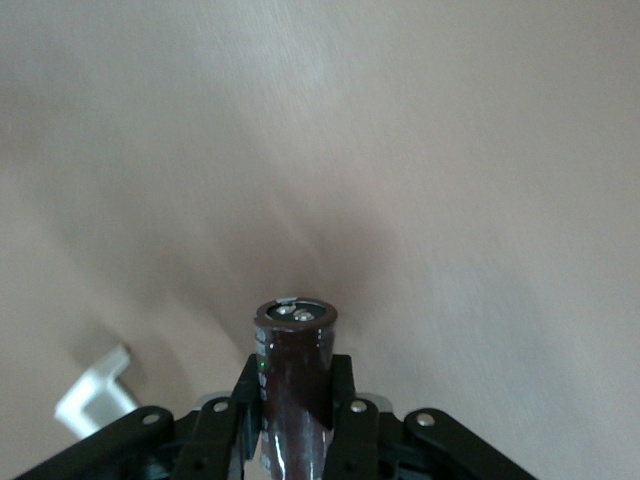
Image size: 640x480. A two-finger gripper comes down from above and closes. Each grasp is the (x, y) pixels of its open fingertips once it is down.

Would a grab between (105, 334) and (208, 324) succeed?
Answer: No

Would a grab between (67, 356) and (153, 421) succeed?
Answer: Yes

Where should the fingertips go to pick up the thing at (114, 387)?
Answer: [[66, 379], [148, 382]]

